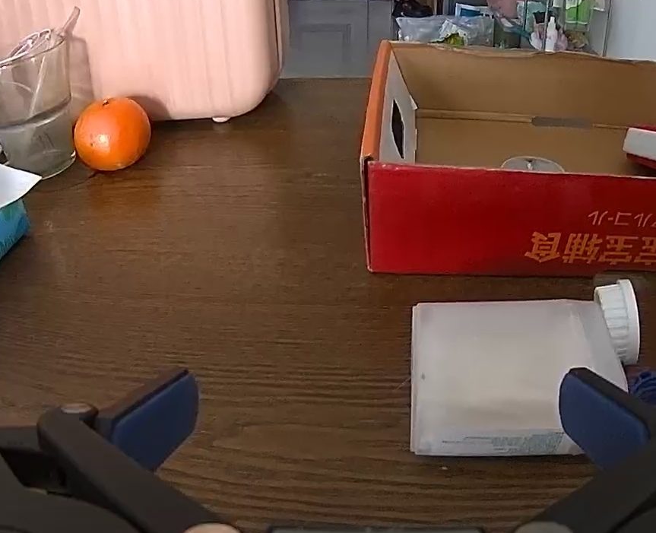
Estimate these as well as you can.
point x=407, y=69/point x=369, y=401 closer to camera: Point x=369, y=401.
estimated depth of point x=315, y=231: 35.7 centimetres.
camera-to-point x=454, y=58 distance: 44.8 centimetres.
nearer item, point x=467, y=394 vs point x=274, y=436: Point x=467, y=394.
estimated depth of point x=445, y=7: 281.0 centimetres.
